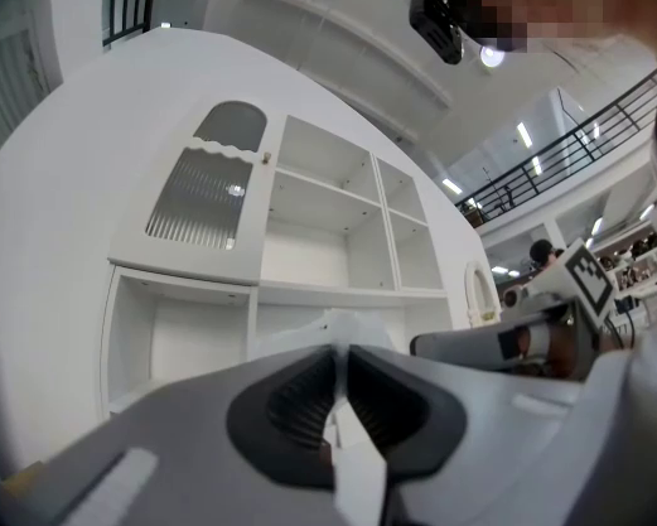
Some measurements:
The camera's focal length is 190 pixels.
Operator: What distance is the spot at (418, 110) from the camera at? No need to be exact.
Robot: About 3694 mm.
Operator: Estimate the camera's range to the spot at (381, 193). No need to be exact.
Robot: It's about 692 mm away.
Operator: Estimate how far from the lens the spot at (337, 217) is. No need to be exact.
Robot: Estimated at 713 mm.
